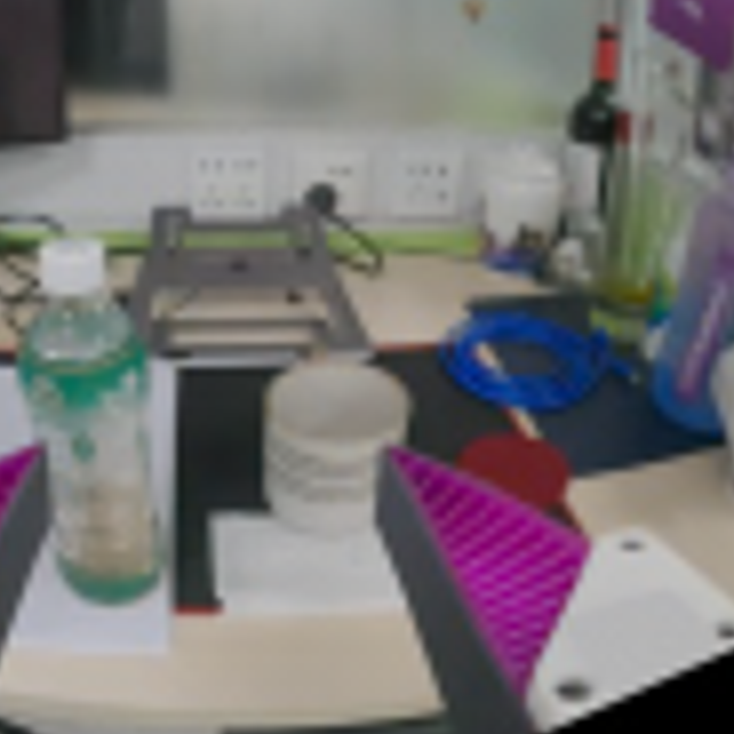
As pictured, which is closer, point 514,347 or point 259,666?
point 259,666

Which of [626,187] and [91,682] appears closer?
[91,682]

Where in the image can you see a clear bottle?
(91,434)

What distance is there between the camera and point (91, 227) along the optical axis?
751mm

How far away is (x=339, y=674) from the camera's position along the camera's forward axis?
35.6cm

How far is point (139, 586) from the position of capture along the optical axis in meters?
0.365

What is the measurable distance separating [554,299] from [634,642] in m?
0.689

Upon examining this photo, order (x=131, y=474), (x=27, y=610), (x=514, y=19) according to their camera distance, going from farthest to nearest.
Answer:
(x=514, y=19)
(x=27, y=610)
(x=131, y=474)

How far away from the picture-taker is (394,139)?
0.759 meters

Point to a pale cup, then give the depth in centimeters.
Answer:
[331, 450], 39.7 centimeters

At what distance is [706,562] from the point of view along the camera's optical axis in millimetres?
422

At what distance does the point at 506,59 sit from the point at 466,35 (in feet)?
0.194

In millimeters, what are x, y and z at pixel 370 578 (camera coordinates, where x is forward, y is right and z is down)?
(412, 8, 129)

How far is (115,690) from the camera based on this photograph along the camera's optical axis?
1.075 ft

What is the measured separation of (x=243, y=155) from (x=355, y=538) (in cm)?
46.5

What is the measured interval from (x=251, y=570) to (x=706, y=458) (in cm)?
35.9

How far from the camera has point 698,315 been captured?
1.650 ft

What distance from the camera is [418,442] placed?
539 millimetres

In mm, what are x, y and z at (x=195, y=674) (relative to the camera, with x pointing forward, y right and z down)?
(346, -80, 172)
